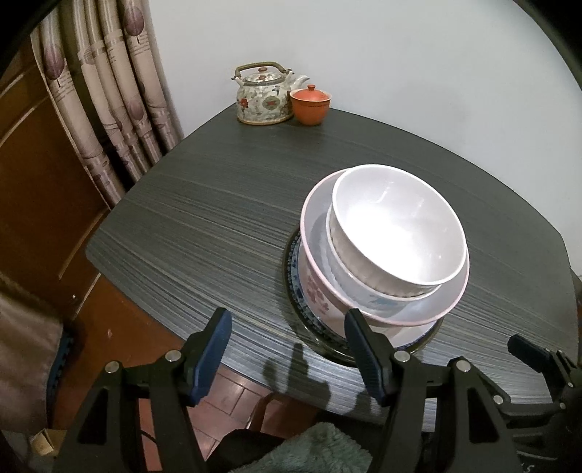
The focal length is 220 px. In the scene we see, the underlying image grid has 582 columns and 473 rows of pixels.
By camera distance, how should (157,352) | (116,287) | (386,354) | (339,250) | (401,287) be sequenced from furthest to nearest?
(157,352), (116,287), (339,250), (401,287), (386,354)

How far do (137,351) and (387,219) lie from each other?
907 mm

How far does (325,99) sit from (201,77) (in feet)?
1.56

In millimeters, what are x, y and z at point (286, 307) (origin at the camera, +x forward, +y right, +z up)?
(219, -5, -59)

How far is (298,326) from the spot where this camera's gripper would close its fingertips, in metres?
0.09

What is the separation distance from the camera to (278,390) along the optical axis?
0.17 meters

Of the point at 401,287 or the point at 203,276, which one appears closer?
the point at 401,287

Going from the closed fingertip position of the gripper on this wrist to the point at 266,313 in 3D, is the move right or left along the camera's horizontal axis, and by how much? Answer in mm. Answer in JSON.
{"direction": "left", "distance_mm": 25}

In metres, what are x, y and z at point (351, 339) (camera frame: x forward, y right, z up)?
(0.101, 0.030, -0.044)

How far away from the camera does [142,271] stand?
237 millimetres

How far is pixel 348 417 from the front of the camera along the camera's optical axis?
0.520 feet

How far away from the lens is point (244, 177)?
32.5 centimetres

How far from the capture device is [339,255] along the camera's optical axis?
13.6cm

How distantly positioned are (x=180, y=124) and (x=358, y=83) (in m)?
0.71

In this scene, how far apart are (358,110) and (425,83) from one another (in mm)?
185

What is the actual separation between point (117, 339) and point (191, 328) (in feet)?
2.62

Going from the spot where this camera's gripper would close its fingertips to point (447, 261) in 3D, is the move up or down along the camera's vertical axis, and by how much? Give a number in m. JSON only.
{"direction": "up", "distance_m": 0.026}

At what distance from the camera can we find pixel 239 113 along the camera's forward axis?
1.366 feet

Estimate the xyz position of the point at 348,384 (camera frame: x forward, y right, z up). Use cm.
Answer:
(17.6, 5.2, -12.6)

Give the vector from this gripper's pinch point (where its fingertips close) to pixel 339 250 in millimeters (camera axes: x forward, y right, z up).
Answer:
(5, 30, 34)

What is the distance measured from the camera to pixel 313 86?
1.189 feet

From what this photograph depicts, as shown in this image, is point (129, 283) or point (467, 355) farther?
point (129, 283)

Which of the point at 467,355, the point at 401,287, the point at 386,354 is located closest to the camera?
the point at 386,354

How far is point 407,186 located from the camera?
0.16 metres

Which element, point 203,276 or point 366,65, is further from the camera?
point 366,65

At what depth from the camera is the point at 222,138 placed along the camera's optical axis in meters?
0.39

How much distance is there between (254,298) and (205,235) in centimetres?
10.8
